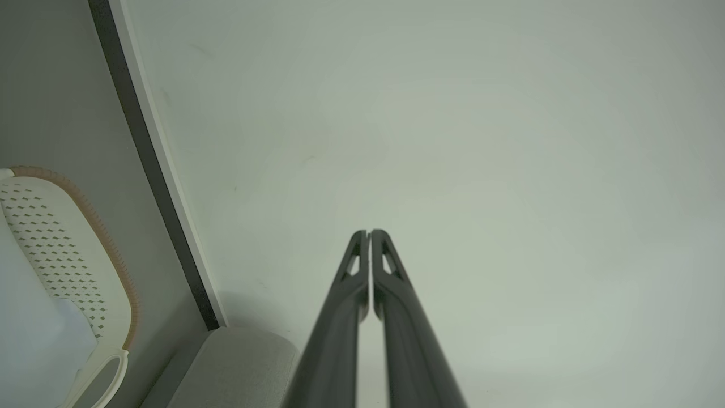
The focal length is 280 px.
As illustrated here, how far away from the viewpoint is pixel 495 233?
0.677 m

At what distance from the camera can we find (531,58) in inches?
19.41

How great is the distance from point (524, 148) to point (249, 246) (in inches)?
26.88

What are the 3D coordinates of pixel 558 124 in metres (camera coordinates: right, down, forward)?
(0.399, -0.186, 0.548)

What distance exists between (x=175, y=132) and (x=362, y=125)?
0.394 m

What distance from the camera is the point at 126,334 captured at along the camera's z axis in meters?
0.406

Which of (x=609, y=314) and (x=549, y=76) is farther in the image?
(x=609, y=314)

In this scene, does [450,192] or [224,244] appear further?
[224,244]

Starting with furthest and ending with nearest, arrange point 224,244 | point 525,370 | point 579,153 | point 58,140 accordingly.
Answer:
point 525,370 > point 224,244 > point 579,153 > point 58,140

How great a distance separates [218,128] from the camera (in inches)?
22.28

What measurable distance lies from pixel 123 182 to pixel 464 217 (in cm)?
74.8

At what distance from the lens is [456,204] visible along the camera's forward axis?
0.640 m

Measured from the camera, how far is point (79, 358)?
0.371 meters

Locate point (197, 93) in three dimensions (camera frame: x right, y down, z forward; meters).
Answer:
(-0.323, -0.241, 0.533)

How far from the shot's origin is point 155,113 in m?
0.551

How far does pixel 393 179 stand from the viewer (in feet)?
2.011

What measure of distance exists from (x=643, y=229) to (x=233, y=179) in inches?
38.81

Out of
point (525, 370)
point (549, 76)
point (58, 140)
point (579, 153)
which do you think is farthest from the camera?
point (525, 370)

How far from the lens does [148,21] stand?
1.557 ft

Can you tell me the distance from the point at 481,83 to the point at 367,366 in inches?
34.00

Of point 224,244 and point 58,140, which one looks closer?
point 58,140

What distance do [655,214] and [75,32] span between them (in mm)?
1246

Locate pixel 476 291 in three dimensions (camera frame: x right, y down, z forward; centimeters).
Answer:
(31.9, 21.1, 76.7)
